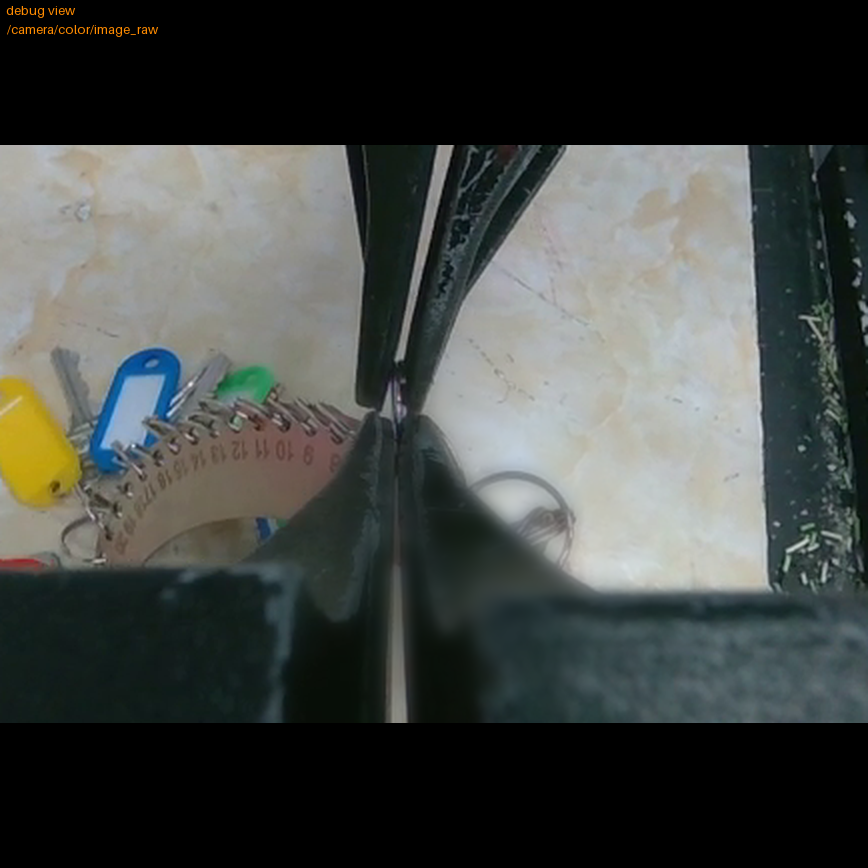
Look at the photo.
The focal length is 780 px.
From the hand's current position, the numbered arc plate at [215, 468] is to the left.
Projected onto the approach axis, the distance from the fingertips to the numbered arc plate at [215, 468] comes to 22mm.
